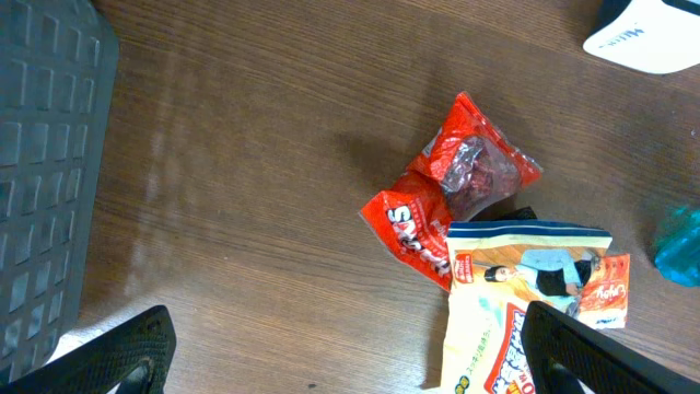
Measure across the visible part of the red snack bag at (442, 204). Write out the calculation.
Physical size ≈ 13.9 cm
Edge pixels: (398, 257), (501, 134)
Size in the image = √((501 − 398)² + (257 − 134)²) = 160 px
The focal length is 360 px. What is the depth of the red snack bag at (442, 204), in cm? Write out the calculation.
Distance = focal length × physical size ÷ size in the image = 360 × 13.9 ÷ 160 = 31.3 cm
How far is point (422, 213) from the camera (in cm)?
30.2
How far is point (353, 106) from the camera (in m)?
0.332
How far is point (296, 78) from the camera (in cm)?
32.7
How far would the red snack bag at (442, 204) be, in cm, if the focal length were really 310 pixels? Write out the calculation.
Distance = focal length × physical size ÷ size in the image = 310 × 13.9 ÷ 160 = 26.9 cm
